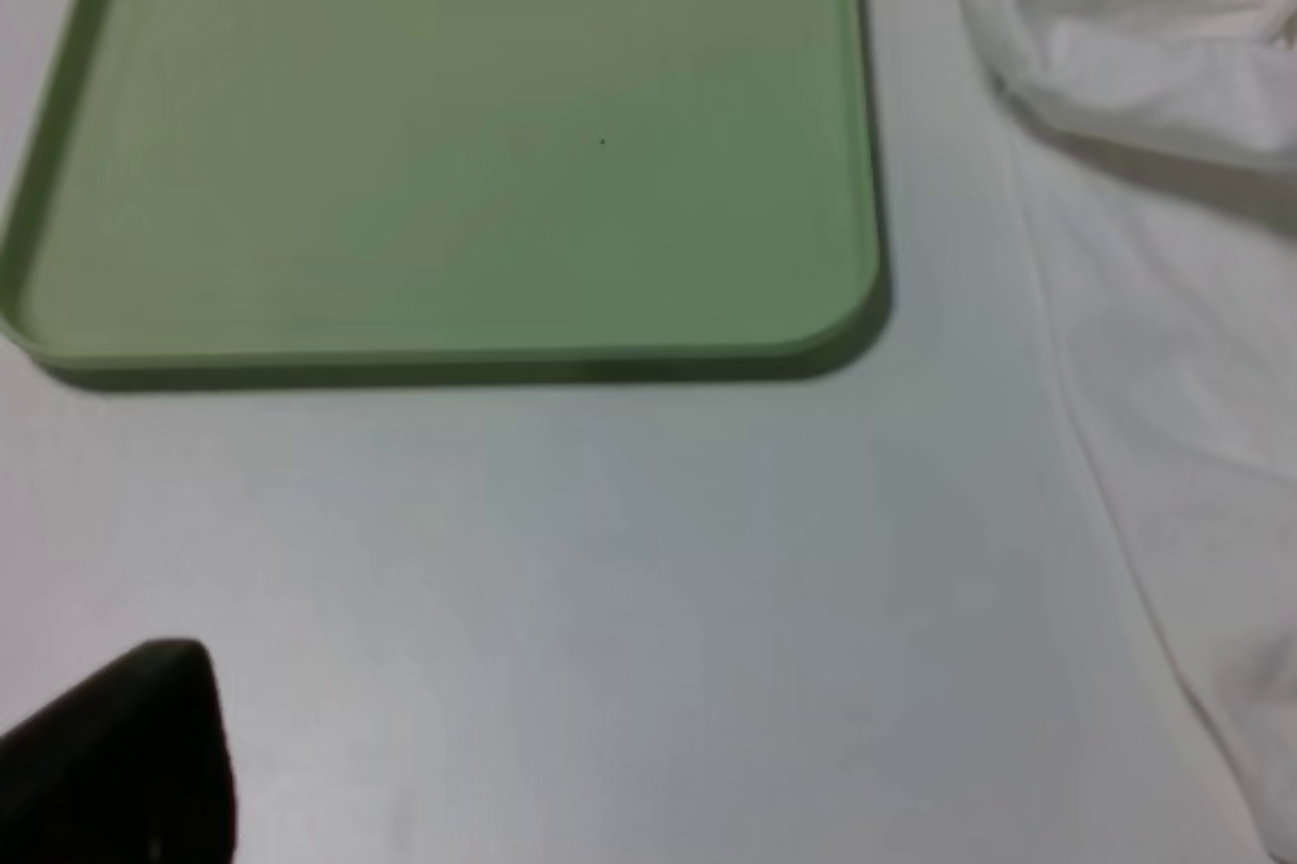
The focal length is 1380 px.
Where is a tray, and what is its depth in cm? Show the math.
Position in the image: (457, 108)
Edge pixels: (37, 110), (869, 110)
Span in the image = 869 - 37 = 832 px
Physical span: about 26.8 cm
Distance from the camera = focal length * physical span / span in the image = 1380 * 26.8 / 832 = 44.5 cm
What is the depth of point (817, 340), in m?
0.401
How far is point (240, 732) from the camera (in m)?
0.355
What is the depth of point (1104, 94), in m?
0.414
